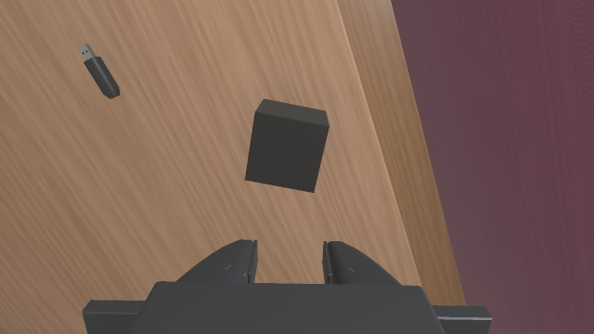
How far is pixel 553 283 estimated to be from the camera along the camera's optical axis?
51.3cm

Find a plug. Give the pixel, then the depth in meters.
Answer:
[99, 71], 0.289 meters

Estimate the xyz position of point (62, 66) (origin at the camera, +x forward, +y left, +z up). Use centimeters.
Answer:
(30.1, 20.6, 8.9)

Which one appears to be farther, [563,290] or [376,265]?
[563,290]

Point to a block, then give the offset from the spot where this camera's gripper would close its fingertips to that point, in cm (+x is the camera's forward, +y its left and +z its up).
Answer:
[287,145], offset (10.1, 0.4, 5.6)

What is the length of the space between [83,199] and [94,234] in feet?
0.137

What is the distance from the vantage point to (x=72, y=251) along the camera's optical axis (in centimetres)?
37.2

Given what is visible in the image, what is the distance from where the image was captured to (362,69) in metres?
0.943

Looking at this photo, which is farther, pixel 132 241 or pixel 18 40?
pixel 132 241

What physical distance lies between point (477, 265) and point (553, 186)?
1.808 ft

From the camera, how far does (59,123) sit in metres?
0.320

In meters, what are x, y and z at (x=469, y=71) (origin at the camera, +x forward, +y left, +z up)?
(0.560, -0.281, 0.155)

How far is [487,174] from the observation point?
0.627 m

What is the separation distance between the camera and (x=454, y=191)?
0.886 metres

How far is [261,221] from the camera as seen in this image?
13.86 inches

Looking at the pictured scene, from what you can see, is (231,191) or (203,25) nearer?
(203,25)

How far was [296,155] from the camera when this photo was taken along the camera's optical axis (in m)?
0.265

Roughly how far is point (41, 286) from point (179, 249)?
0.174 meters

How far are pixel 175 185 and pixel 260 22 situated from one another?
0.173 m
